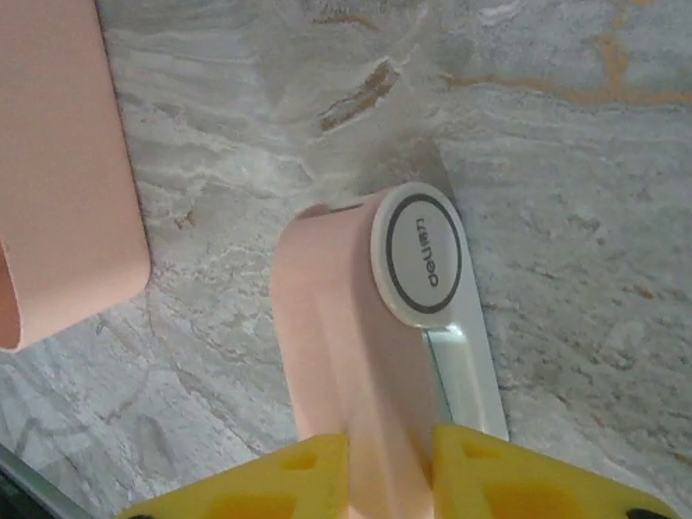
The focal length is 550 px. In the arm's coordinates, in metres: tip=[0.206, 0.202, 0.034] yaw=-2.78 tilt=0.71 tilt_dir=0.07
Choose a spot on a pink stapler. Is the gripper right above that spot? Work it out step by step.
Pink stapler: at (342, 331)
Going straight down, the gripper lands at: (391, 453)
Error right in the picture ≈ -0.005 m
Error up in the picture ≈ 0.022 m
Picture right, in the arm's axes = (cos(yaw), sin(yaw)) = (cos(-2.78), sin(-2.78)) = (-0.935, -0.354)
Picture up, in the arm's axes = (-sin(yaw), cos(yaw)) = (0.354, -0.935)
Move = error right × picture right + error up × picture up = -0.005 × (-0.935, -0.354) + 0.022 × (0.354, -0.935) = (0.012, -0.019) m
Target = tip + move = (0.206, 0.202) + (0.012, -0.019) = (0.218, 0.183) m
Length of the move = √(0.012² + (-0.019)²) = 0.022 m
Lined up (within 0.02 m)? 0.022 ≥ 0.02, so no
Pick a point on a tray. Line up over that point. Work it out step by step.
Tray: at (21, 120)
Going straight down, the gripper lands at: (391, 453)
Error right in the picture ≈ -0.124 m
Error up in the picture ≈ 0.057 m
Picture right, in the arm's axes = (cos(yaw), sin(yaw)) = (cos(-2.78), sin(-2.78)) = (-0.935, -0.354)
Picture up, in the arm's axes = (-sin(yaw), cos(yaw)) = (0.354, -0.935)
Move = error right × picture right + error up × picture up = -0.124 × (-0.935, -0.354) + 0.057 × (0.354, -0.935) = (0.136, -0.009) m
Target = tip + move = (0.206, 0.202) + (0.136, -0.009) = (0.342, 0.193) m
Length of the move = √(0.136² + (-0.009)²) = 0.136 m
Lined up to begin with (within 0.02 m)? 0.136 ≥ 0.02, so no
